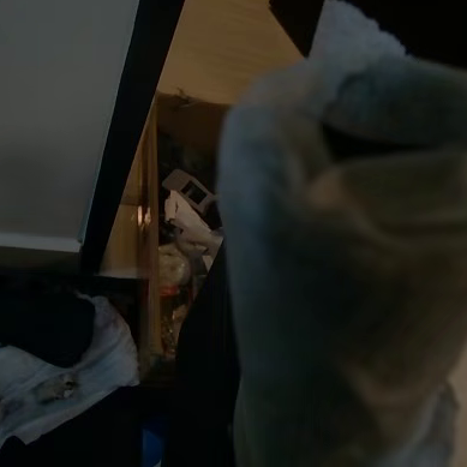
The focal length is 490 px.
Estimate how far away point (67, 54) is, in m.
0.40
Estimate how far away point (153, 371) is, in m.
0.63
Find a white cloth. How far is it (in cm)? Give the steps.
Position in the image: (34, 395)
Opposite edges: (18, 349), (60, 424)
Size in the image = sqrt((60 - 18)^2 + (424 - 349)^2) = 86 px
Physical size ≈ 11.1 cm
Depth = focal length * physical size / size in the image = 490 * 11.1 / 86 = 63.2 cm
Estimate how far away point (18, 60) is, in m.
0.40
